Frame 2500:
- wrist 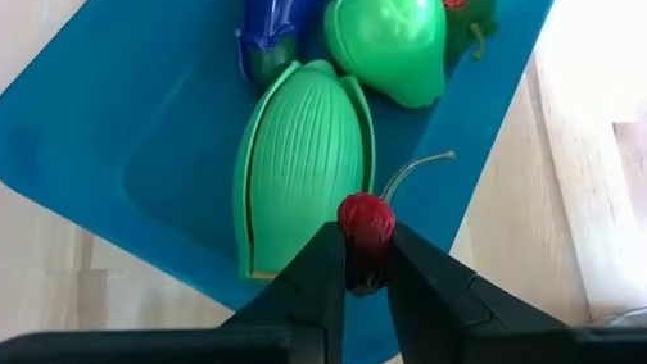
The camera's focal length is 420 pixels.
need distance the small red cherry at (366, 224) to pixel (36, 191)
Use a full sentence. Taking depth into account, the small red cherry at (366, 224) and pixel (36, 191) are 95 millimeters apart.
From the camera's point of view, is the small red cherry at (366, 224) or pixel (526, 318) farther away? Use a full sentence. Between pixel (526, 318) and the small red cherry at (366, 224), the more distant from the lens is the small red cherry at (366, 224).
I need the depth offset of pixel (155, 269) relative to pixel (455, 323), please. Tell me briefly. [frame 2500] Relative to pixel (455, 323), pixel (155, 269) is further back by 107 millimeters.
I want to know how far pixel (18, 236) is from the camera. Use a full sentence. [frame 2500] Seen from the camera, pixel (18, 236) lies at a depth of 166 millimeters.
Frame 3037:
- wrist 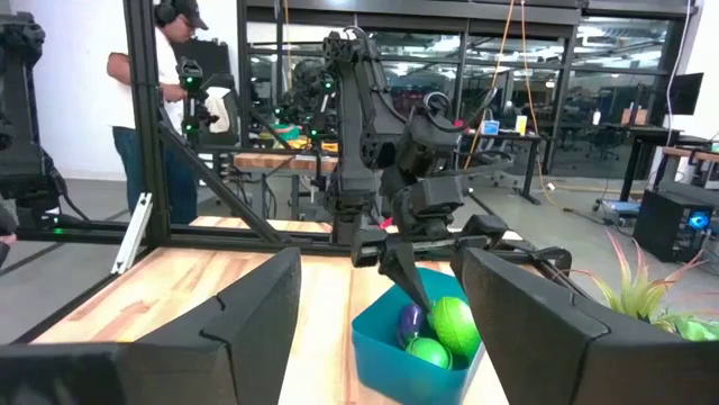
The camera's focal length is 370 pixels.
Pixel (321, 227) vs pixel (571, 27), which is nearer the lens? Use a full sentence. Of pixel (321, 227) and pixel (571, 27), the camera is closer to pixel (321, 227).
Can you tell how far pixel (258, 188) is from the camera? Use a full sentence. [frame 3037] From the look of it, pixel (258, 188) is 1808 millimeters from the camera.
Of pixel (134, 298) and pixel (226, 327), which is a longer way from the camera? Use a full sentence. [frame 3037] Measured from the camera, the farther of pixel (134, 298) and pixel (226, 327) is pixel (134, 298).
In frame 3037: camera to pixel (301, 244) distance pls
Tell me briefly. The range from the camera to pixel (301, 244) is 698 millimeters.
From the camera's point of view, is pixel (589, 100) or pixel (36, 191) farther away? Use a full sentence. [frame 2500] Between pixel (36, 191) and pixel (589, 100), the object deeper in the scene is pixel (589, 100).
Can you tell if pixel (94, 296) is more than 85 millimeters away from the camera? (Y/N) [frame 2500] Y
